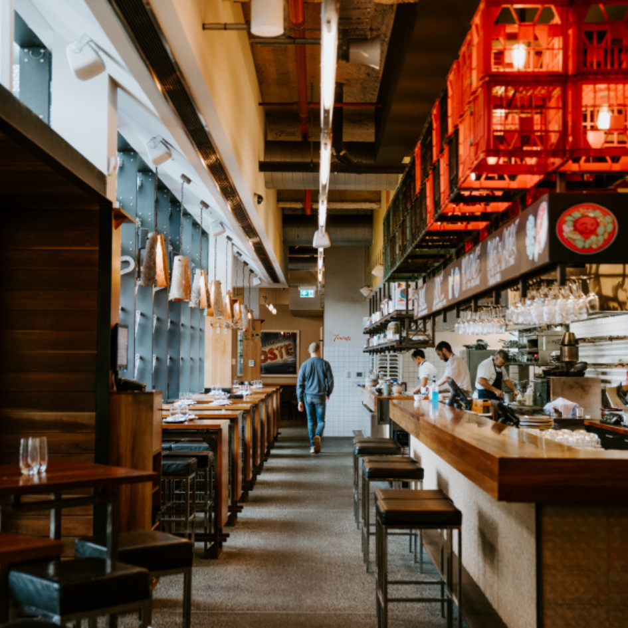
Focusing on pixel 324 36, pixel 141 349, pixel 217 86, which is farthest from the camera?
pixel 141 349

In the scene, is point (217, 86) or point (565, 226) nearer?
point (565, 226)

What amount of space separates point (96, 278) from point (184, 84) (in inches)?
55.0

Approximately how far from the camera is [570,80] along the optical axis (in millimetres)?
3436

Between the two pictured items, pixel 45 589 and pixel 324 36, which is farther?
pixel 324 36

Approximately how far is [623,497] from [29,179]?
3398 millimetres

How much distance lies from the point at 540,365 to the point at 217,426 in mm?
6653

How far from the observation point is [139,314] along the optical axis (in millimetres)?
8484

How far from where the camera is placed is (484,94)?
341 cm

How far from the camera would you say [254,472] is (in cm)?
841

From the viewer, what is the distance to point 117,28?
3.63m

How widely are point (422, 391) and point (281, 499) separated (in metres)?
2.73

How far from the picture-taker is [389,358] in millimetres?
12562

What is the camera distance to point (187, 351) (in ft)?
36.5

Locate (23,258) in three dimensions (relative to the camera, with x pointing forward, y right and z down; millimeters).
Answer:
(4332, -1845, -350)

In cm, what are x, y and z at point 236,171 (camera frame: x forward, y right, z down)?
(660, -75, -138)

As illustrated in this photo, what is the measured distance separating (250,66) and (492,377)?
18.3 feet

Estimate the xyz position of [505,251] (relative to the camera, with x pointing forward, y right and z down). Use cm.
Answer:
(400, 112, -37)

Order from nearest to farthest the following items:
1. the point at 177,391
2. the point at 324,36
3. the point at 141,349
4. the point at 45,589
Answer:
the point at 45,589 < the point at 324,36 < the point at 141,349 < the point at 177,391

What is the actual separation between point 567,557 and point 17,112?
305 cm

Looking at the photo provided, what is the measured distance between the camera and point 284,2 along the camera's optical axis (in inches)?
207

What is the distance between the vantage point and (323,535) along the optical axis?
586 cm

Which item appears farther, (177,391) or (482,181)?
(177,391)
